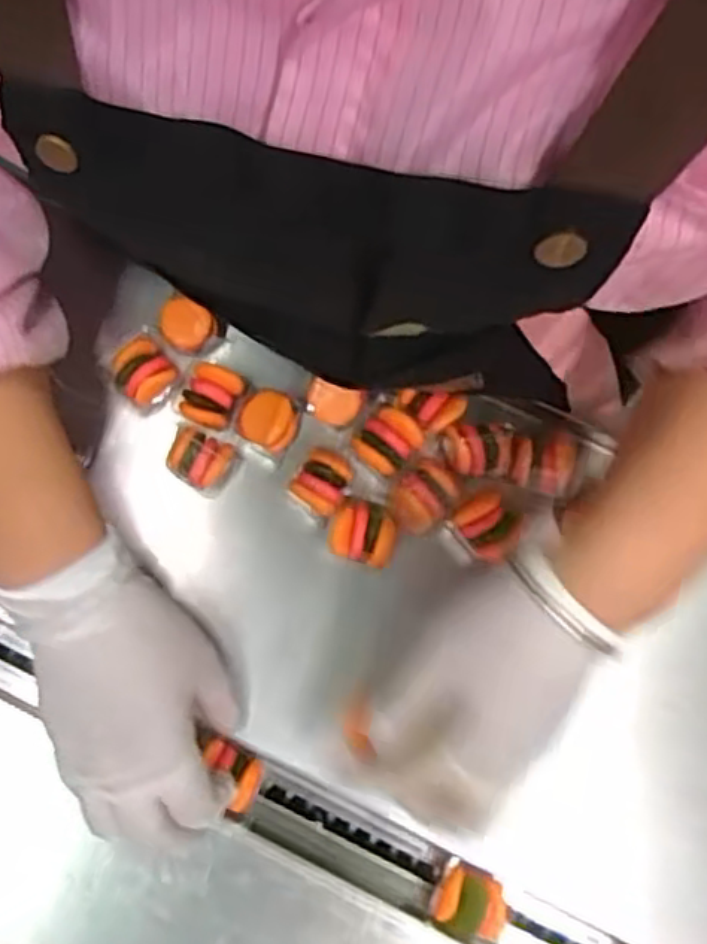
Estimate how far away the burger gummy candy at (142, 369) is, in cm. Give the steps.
Edges: (121, 348), (166, 400)
Actual span ≈ 3.9 cm
Apparent span = √((166 − 121)² + (400 − 348)²) = 69 px
Focal length ≈ 910 px
Depth = focal length × actual span / apparent span = 910 × 3.9 / 69 = 51.4 cm
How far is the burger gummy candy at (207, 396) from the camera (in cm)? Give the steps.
Edges: (223, 366), (198, 425)
Actual span ≈ 3.7 cm
Apparent span = √((223 − 198)² + (425 − 366)²) = 64 px
Depth = focal length × actual span / apparent span = 910 × 3.7 / 64 = 52.6 cm
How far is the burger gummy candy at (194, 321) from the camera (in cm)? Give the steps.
Edges: (160, 309), (218, 343)
Actual span ≈ 3.9 cm
Apparent span = √((218 − 160)² + (343 − 309)²) = 67 px
Depth = focal length × actual span / apparent span = 910 × 3.9 / 67 = 53.0 cm
